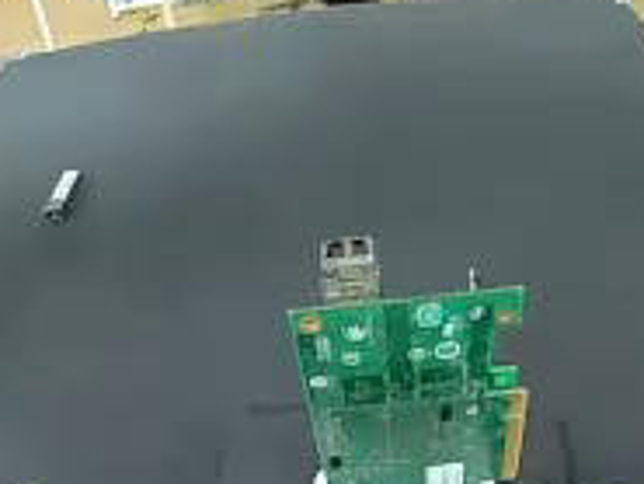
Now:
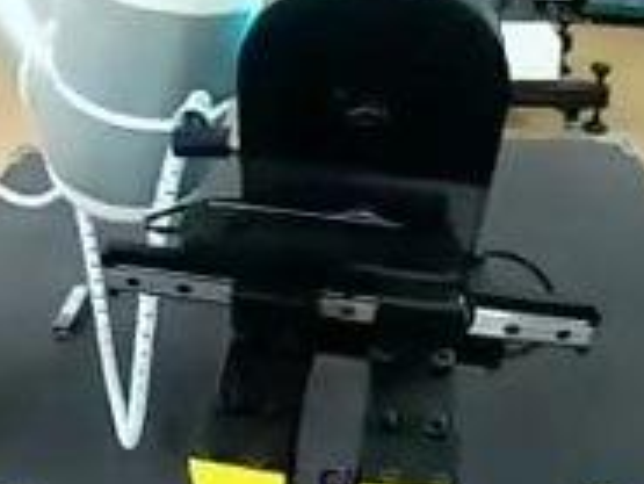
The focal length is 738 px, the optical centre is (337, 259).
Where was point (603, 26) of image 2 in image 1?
out of view
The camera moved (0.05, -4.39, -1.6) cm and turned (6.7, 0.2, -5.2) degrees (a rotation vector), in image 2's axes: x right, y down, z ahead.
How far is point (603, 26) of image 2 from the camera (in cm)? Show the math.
In image 1: out of view, so can't triangulate
Estimated depth: about 344.6 cm
